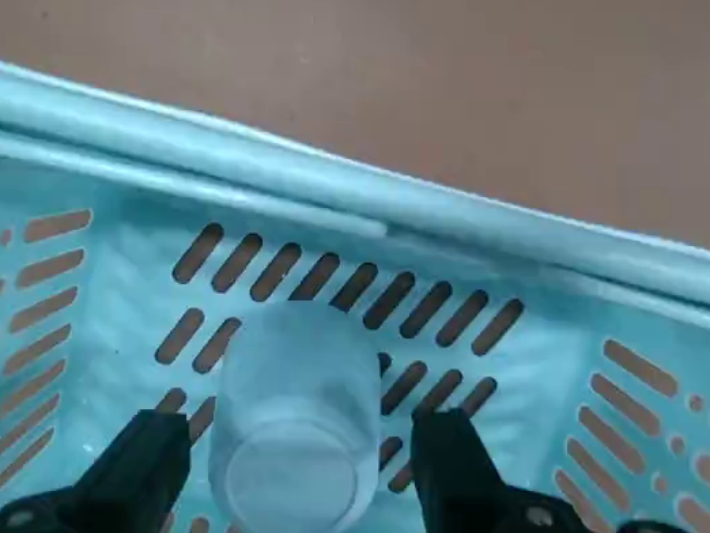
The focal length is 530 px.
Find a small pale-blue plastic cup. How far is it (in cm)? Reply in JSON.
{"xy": [295, 428], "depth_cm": 16.6}
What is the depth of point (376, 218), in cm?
9.2
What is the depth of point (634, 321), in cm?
22.5
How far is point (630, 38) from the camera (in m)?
0.233
